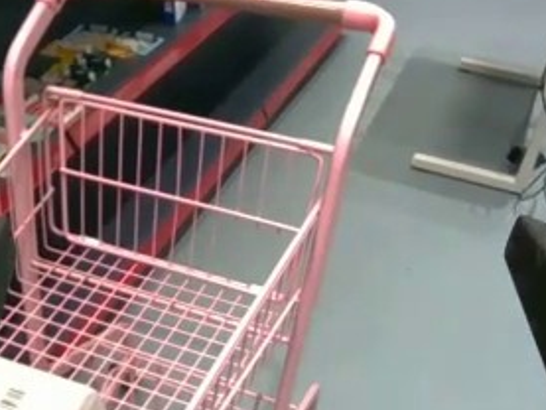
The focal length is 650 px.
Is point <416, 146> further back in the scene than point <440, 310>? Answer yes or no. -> Yes.
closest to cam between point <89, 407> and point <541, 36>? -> Point <89, 407>.
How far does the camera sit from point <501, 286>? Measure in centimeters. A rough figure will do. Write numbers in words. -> One hundred sixty centimetres.
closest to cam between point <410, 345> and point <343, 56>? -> Point <410, 345>.
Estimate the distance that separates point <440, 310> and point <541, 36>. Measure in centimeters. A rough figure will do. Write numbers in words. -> One hundred fifty centimetres.
